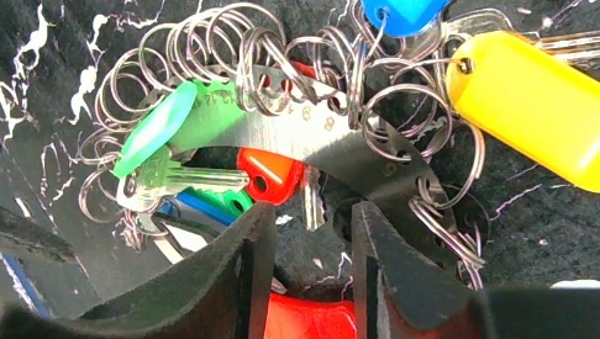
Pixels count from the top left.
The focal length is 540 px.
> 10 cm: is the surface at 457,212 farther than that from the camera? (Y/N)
Y
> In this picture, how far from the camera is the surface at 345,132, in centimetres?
roughly 14.5 cm
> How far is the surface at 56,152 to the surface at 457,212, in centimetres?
roughly 19.2 cm
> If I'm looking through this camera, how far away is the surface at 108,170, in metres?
roughly 0.232 m
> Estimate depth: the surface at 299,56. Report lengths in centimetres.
roughly 15.3 cm
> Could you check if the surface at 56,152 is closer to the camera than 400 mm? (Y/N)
Y
